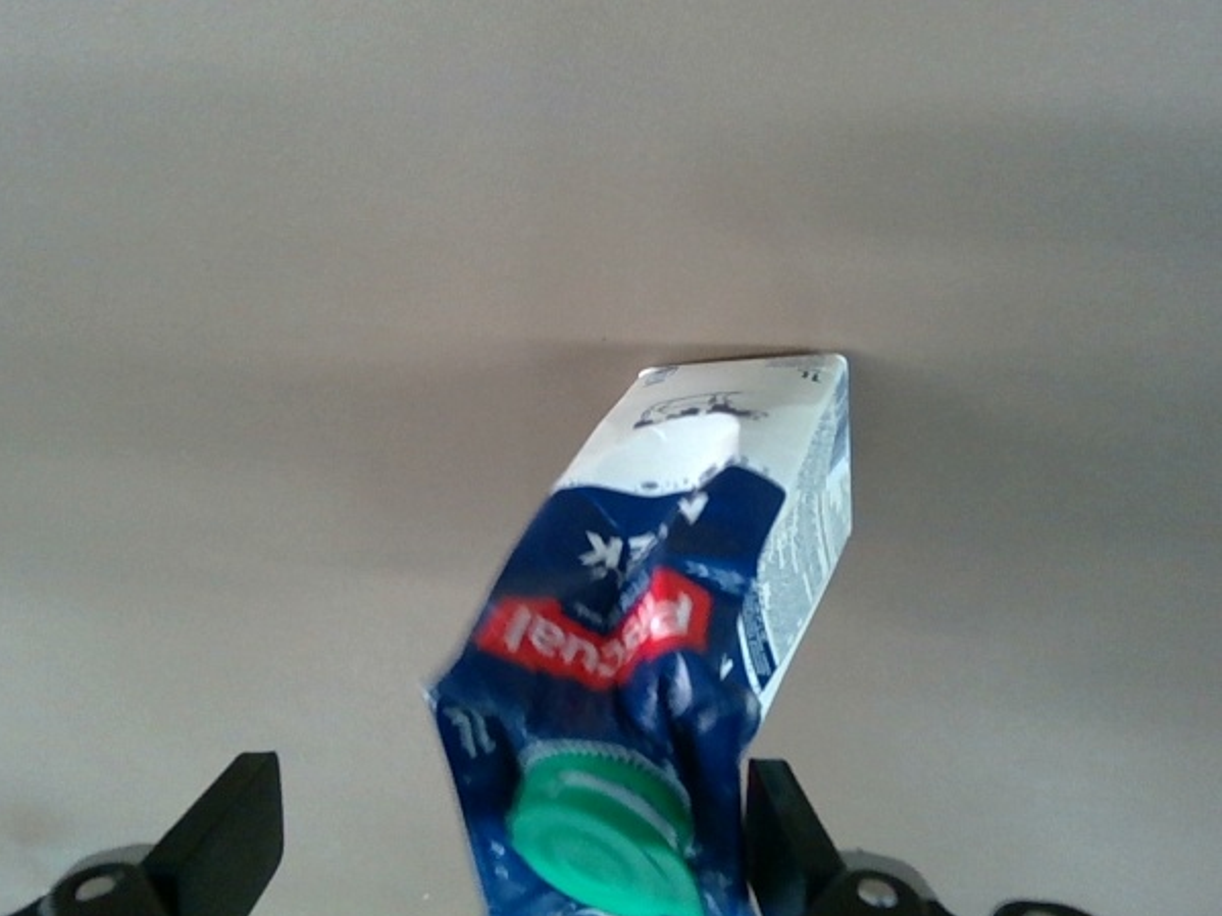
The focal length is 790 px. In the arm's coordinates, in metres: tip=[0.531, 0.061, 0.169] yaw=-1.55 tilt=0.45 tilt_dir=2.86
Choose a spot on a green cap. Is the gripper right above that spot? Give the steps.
Green cap: pixel (598, 819)
Spot straight below the gripper: (522, 778)
Error right in the image ≈ 0.018 m
Error up in the image ≈ 0.013 m (measured parallel to the ground, though from here the point appears below the landing spot)
Image right, in the arm's axes = (cos(yaw), sin(yaw)) = (cos(-1.55), sin(-1.55)) = (0.021, -1.000)
Image up, in the arm's axes = (-sin(yaw), cos(yaw)) = (1.000, 0.021)
Move = error right × image right + error up × image up = 0.018 × (0.021, -1.000) + 0.013 × (1.000, 0.021) = (0.013, -0.018) m
Goal = tip + move = (0.531, 0.061) + (0.013, -0.018) = (0.544, 0.043) m
Distance to move = √(0.013² + (-0.018)²) = 0.022 m
Lined up (within 0.02 m)? 0.022 ≥ 0.02, so no
